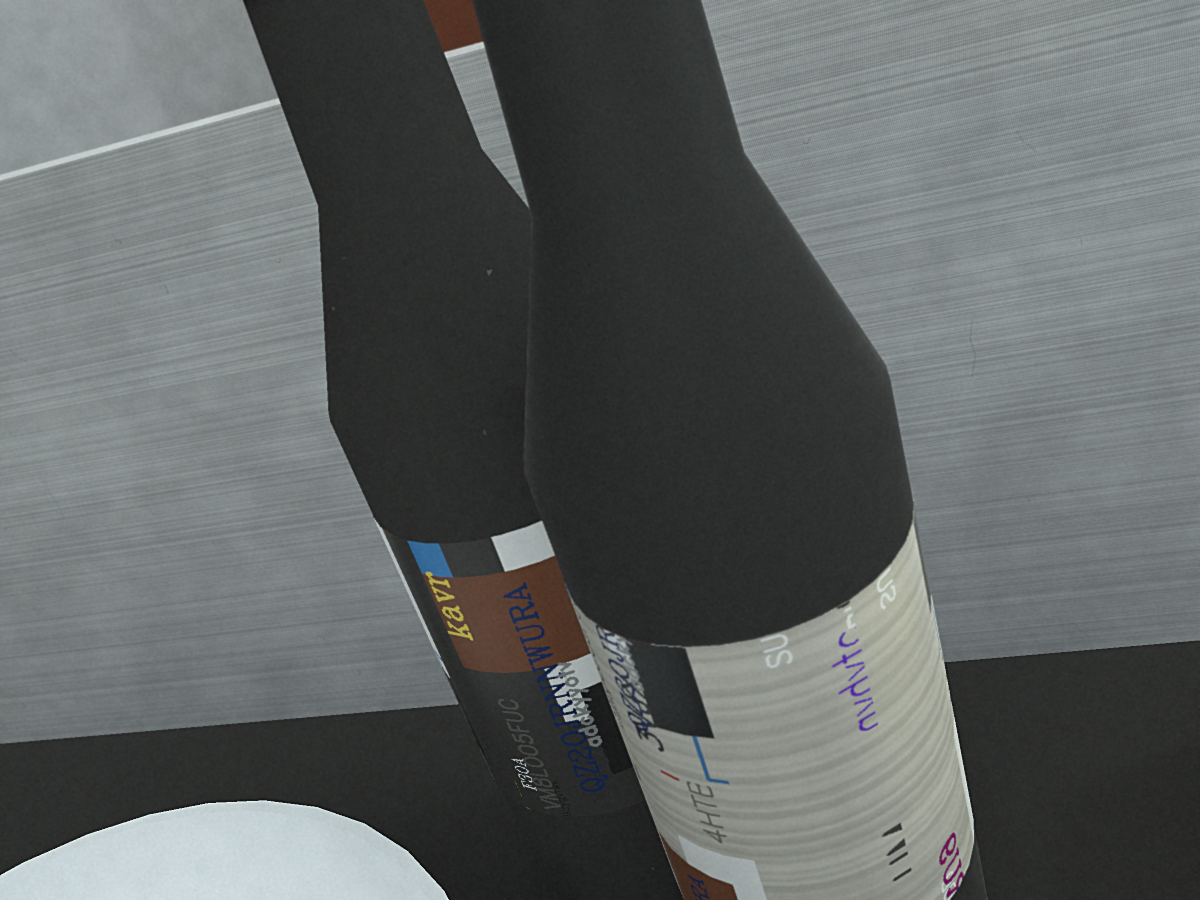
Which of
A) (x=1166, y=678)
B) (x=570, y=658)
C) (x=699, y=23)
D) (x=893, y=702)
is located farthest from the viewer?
(x=1166, y=678)

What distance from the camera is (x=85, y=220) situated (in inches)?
25.96

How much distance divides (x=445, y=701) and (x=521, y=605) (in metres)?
0.61

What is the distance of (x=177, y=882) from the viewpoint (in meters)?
0.27

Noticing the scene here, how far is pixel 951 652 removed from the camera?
2.317 feet

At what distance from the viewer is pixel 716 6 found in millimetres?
535

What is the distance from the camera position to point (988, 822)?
27.1 cm

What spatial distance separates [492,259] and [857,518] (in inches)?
3.17

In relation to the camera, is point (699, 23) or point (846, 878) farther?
point (846, 878)

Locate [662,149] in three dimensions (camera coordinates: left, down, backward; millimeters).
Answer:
(-8, -39, -151)

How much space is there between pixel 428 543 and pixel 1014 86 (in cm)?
42.0

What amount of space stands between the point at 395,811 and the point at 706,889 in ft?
0.48

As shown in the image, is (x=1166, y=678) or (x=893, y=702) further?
(x=1166, y=678)

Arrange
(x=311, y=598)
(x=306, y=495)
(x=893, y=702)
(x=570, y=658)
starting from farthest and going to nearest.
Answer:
1. (x=311, y=598)
2. (x=306, y=495)
3. (x=570, y=658)
4. (x=893, y=702)

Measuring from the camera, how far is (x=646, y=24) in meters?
0.14

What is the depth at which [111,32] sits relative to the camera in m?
2.19

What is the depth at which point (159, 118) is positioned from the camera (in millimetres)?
2268

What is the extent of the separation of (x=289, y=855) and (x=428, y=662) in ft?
1.76

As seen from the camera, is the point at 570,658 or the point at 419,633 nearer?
the point at 570,658

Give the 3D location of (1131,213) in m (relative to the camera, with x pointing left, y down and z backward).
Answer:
(-0.251, -0.112, -0.549)

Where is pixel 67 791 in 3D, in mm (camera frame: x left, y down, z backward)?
(176, 113, -384)

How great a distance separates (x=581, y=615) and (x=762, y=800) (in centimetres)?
4.2

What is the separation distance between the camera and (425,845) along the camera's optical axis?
31.6 cm
